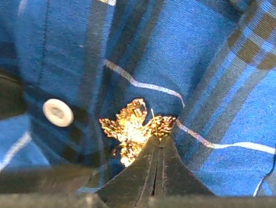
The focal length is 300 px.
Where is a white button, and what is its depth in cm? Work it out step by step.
Pixel: (59, 111)
Edges: (46, 101), (70, 124)
Apparent span = sqrt((70 - 46)**2 + (124 - 101)**2) = 33 px
True span ~ 1.5 cm
Distance from the camera = focal length * true span / apparent span = 300 * 1.5 / 33 = 13.6 cm
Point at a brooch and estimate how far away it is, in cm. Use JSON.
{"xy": [130, 131], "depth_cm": 14.5}
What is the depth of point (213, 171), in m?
0.143
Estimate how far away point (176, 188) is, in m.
0.084
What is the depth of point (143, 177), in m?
0.093
